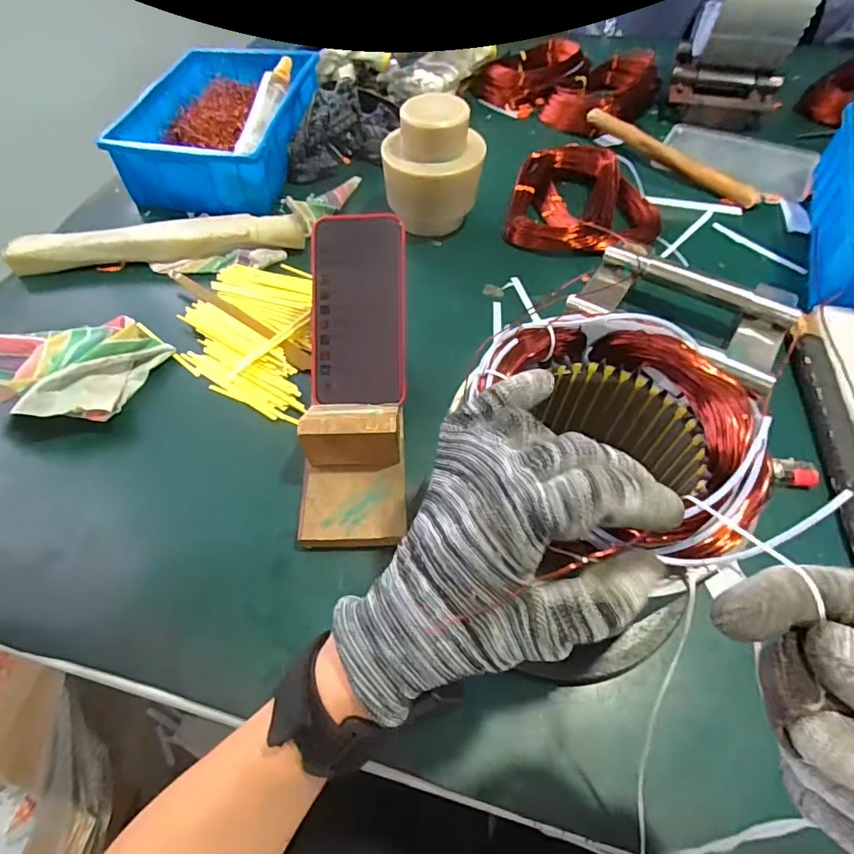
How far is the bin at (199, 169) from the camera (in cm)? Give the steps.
Edges: (101, 133), (297, 133)
Real size across the view ≈ 26.5 cm
Size in pixels = 297 − 101 = 196 px
Focal length ≈ 510 px
Depth = focal length × real size ÷ size in pixels = 510 × 26.5 ÷ 196 = 69.0 cm
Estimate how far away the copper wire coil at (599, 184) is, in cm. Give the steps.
Edges: (504, 221), (661, 220)
Real size across the view ≈ 18.8 cm
Size in pixels = √((661 − 504)² + (221 − 220)²) = 157 px
Depth = focal length × real size ÷ size in pixels = 510 × 18.8 ÷ 157 = 61.1 cm
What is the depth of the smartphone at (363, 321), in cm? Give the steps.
Edges: (357, 215), (360, 404)
Real size across the view ≈ 16.5 cm
Size in pixels = √((360 − 357)² + (404 − 215)²) = 189 px
Depth = focal length × real size ÷ size in pixels = 510 × 16.5 ÷ 189 = 44.5 cm
